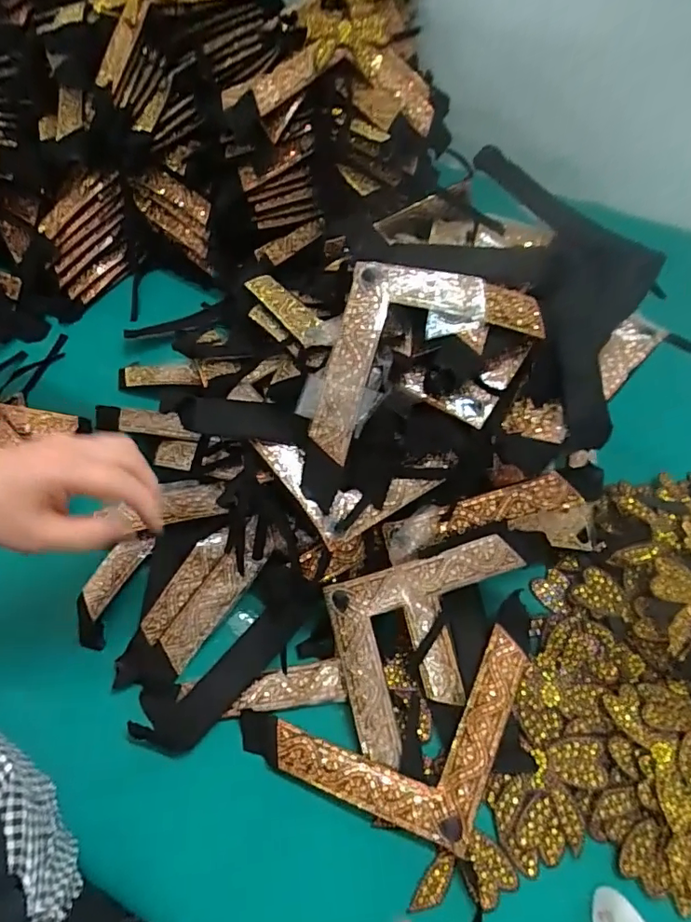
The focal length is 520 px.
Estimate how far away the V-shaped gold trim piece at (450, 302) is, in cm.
38.4
